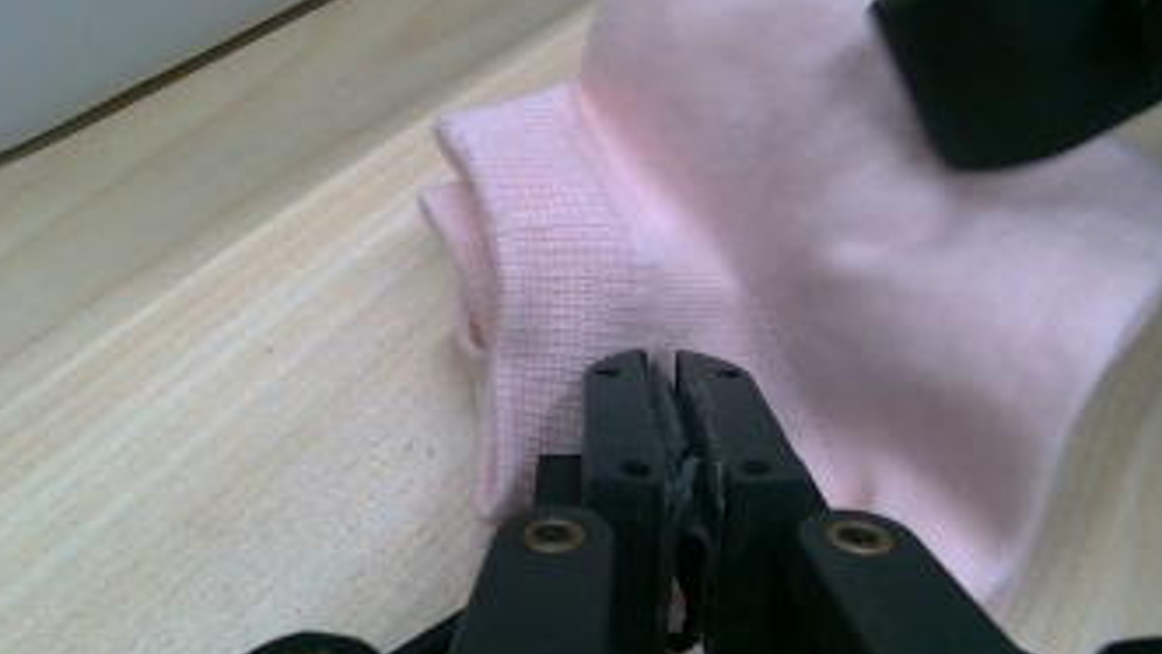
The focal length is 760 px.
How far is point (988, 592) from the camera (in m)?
0.099
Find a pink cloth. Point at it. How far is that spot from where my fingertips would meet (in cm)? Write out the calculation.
Where the fingertips would meet: pixel (663, 424), depth ~ 11.2 cm
Pink cloth: pixel (705, 201), depth ~ 10.1 cm
Ahead = object depth - fingertip depth = 10.1 - 11.2 = -1.1 cm
Right of the fingertips ~ 0.5 cm
Down from the fingertips ~ -3.1 cm
Total distance = sqrt(ahead**2 + right**2 + down**2) = sqrt((-1.1)**2 + 0.5**2 + (-3.1)**2) = 3.3 cm
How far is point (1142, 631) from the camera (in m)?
0.112
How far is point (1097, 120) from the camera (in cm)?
7.5
